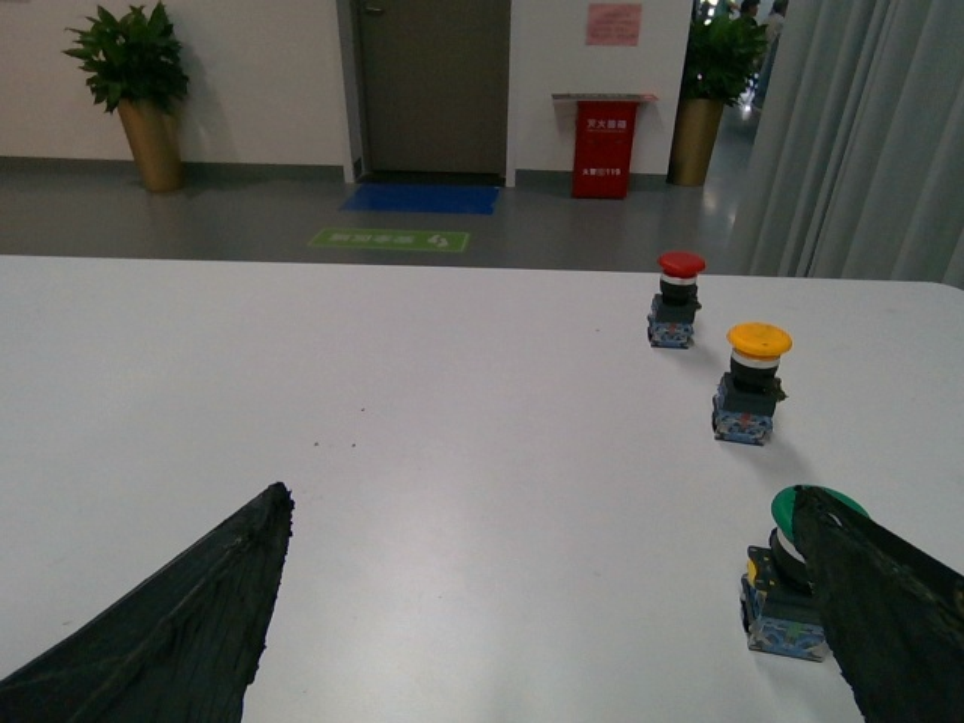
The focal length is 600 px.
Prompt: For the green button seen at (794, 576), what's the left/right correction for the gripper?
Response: 4.7 inches right

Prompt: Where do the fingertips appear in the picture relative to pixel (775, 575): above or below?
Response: above

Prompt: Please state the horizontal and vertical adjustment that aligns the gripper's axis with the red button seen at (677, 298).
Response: 5.8 inches right, 4.9 inches down

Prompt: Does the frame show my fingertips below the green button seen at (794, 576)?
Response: no

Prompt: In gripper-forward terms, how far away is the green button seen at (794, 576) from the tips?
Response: 3.6 inches

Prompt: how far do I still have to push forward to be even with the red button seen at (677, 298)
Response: 14.7 inches

